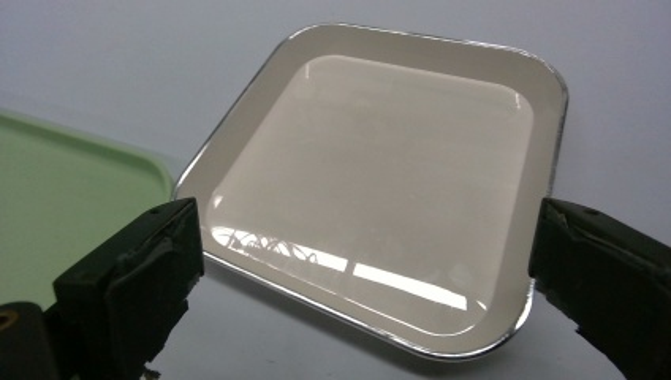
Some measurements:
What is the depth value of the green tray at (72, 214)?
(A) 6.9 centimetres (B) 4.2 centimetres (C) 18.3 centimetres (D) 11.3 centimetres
C
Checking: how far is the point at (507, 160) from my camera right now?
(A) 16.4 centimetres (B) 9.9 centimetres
A
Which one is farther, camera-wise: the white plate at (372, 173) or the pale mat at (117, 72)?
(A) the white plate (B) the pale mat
B
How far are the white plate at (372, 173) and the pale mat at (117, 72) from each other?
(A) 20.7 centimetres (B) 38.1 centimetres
A
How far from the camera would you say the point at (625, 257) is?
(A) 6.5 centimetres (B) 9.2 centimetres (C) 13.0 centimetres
A
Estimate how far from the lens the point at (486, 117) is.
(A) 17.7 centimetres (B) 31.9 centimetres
A
